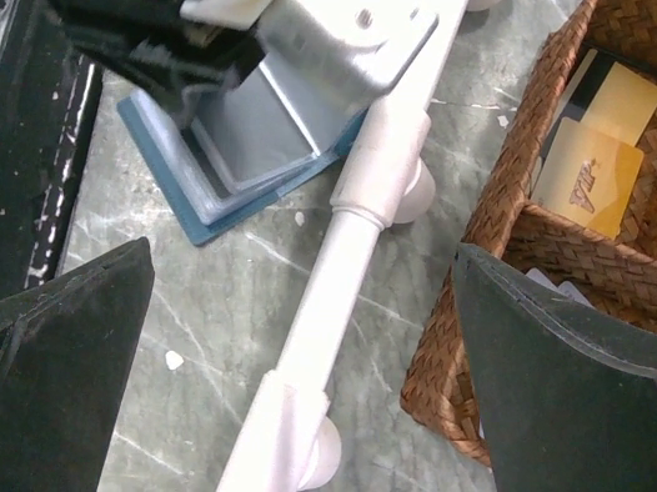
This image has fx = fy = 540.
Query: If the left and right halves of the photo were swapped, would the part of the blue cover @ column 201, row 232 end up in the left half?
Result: no
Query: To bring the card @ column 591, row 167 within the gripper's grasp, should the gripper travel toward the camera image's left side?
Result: no
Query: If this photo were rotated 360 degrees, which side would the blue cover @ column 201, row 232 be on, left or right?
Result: left
